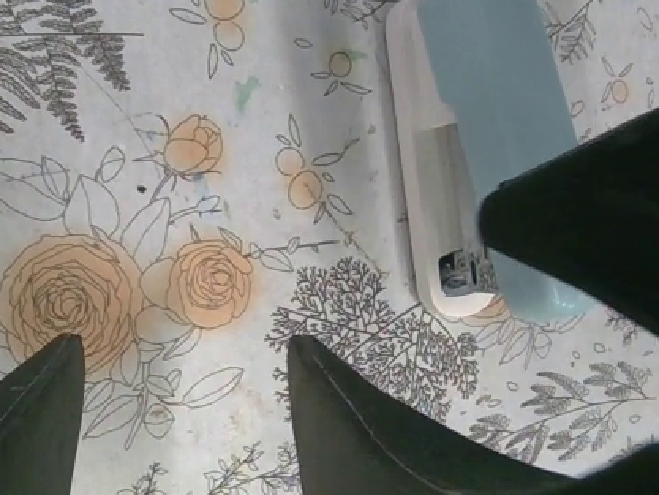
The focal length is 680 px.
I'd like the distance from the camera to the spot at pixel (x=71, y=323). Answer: 17.3 cm.
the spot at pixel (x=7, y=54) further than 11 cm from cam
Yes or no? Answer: Yes.
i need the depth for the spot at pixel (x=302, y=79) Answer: 21.3 cm.
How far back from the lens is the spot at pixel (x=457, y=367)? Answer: 24.9 cm.
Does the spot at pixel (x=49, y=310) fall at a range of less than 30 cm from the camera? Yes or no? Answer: Yes.
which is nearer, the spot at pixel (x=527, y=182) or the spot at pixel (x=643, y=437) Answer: The spot at pixel (x=527, y=182).
